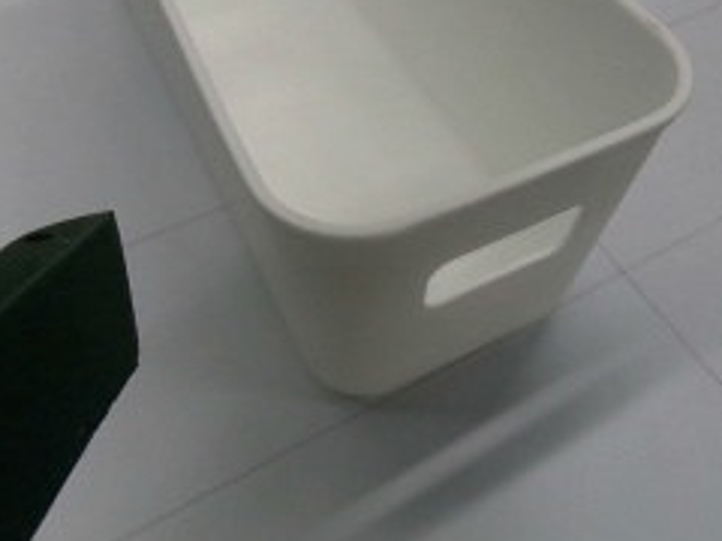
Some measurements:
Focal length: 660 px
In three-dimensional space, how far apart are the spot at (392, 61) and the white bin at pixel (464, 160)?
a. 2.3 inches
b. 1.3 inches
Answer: a. 2.3 inches
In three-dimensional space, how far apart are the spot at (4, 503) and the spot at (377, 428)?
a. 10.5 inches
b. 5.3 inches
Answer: b. 5.3 inches
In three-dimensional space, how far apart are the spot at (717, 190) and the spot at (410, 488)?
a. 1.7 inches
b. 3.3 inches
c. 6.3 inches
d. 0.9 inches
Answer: c. 6.3 inches
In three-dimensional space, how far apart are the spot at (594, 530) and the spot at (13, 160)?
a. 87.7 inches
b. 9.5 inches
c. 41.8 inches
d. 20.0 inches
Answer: b. 9.5 inches
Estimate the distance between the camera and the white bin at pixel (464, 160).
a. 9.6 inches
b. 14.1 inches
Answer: a. 9.6 inches
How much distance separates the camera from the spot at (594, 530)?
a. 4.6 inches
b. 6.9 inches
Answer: b. 6.9 inches
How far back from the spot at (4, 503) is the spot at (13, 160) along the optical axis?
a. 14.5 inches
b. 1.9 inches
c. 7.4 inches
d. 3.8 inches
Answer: c. 7.4 inches
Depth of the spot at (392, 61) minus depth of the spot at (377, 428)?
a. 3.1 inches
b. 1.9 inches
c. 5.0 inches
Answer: a. 3.1 inches
